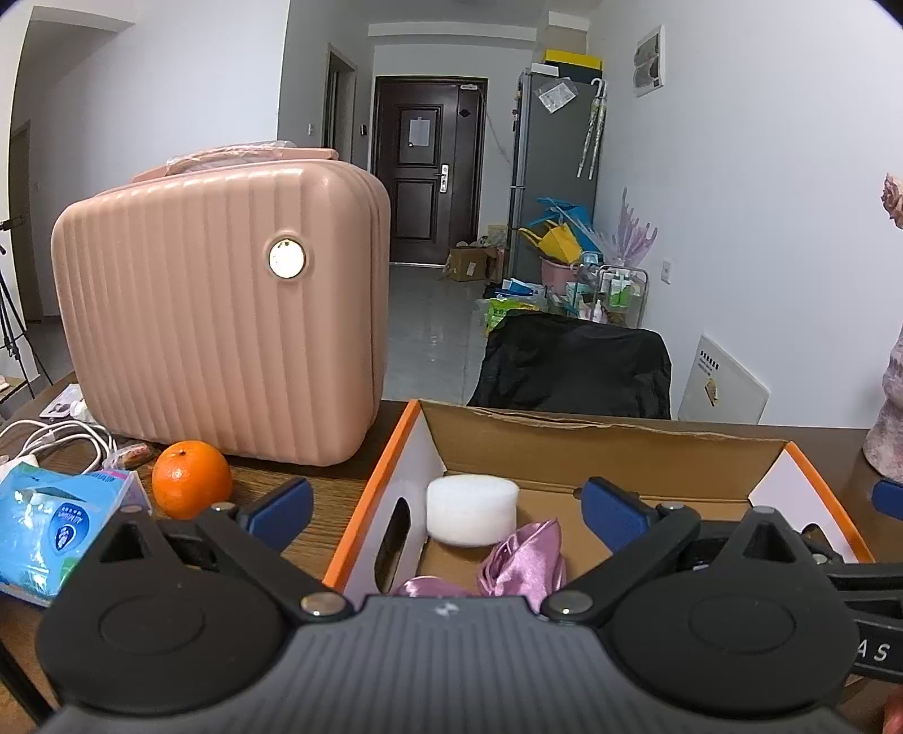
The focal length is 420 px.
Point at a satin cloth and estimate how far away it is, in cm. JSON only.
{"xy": [525, 564], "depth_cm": 20.0}
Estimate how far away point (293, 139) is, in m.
2.28
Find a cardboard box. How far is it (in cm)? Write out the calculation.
Pixel: (465, 263)
Opposite edges: (446, 264), (486, 264)
Span in the image = 486 - 446 = 40 px
True span ≈ 39.1 cm
Distance from the camera = focal length · true span / span in the image = 420 · 39.1 / 40 = 410.6 cm
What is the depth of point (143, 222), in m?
0.23
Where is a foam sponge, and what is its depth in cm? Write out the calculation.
Pixel: (472, 511)
Opposite edges: (426, 509), (515, 512)
Span in the image = √((515 - 426)² + (512 - 509)²) = 89 px
True span ≈ 5.7 cm
Distance from the camera = focal length · true span / span in the image = 420 · 5.7 / 89 = 26.9 cm
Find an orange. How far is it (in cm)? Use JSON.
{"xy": [192, 477], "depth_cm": 24.7}
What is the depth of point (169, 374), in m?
0.28
